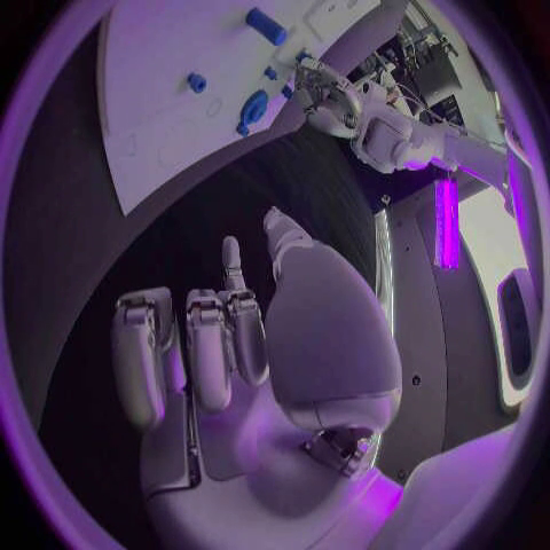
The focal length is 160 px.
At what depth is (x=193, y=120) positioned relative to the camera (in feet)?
0.458

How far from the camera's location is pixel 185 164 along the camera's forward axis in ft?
0.642

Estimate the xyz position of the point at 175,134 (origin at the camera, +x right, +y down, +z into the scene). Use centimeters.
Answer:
(-11.4, -13.4, 13.4)

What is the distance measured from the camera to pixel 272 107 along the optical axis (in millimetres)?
269

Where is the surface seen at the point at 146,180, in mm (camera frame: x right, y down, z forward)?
(-158, -96, 142)

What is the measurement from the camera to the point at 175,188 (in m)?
0.237

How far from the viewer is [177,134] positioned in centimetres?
13.5

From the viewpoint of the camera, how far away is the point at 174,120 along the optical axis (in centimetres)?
11.6

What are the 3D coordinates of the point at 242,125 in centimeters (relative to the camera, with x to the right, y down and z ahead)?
(-5.4, -22.3, 23.2)

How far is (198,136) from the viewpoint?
6.84 inches

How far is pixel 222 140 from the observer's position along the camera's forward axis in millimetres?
235

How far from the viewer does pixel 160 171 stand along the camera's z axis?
6.19 inches

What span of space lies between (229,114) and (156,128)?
13.0cm
